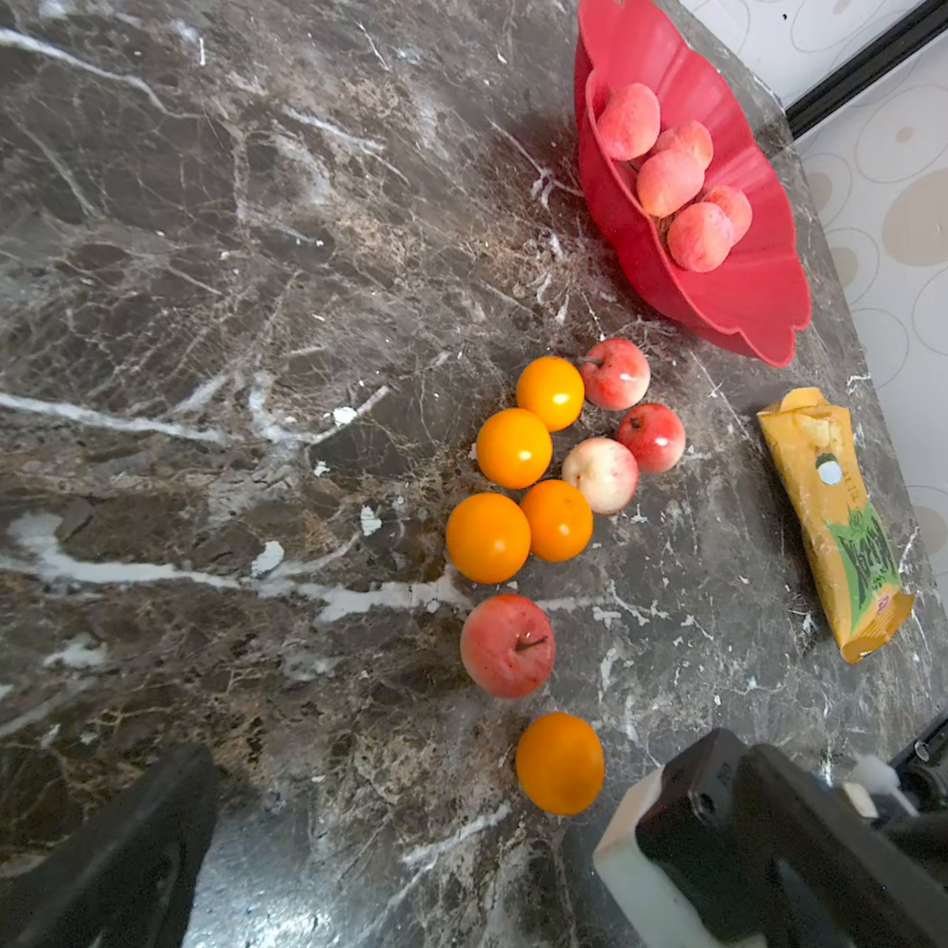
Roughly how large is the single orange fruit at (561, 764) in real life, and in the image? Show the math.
Real span ≈ 3.3 cm
Endpoints: (515, 764), (605, 764)
Span in the image = 605 - 515 = 90 px
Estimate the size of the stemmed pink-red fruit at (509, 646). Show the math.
Real span ≈ 3.4 cm
Endpoints: (460, 646), (555, 646)
Span in the image = 555 - 460 = 95 px
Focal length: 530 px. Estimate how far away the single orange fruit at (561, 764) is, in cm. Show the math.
Depth = focal length * real span / span in the image = 530 * 3.3 / 90 = 19.4 cm
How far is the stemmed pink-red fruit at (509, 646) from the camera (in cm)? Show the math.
Depth = focal length * real span / span in the image = 530 * 3.4 / 95 = 19.0 cm
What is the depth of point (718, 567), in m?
0.332
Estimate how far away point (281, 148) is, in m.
0.219
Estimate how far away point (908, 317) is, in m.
0.658
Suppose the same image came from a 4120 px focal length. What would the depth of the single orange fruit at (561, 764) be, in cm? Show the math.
Depth = focal length * real span / span in the image = 4120 * 3.3 / 90 = 151.1 cm
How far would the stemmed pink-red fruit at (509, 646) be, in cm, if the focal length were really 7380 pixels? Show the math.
Depth = focal length * real span / span in the image = 7380 * 3.4 / 95 = 264.1 cm
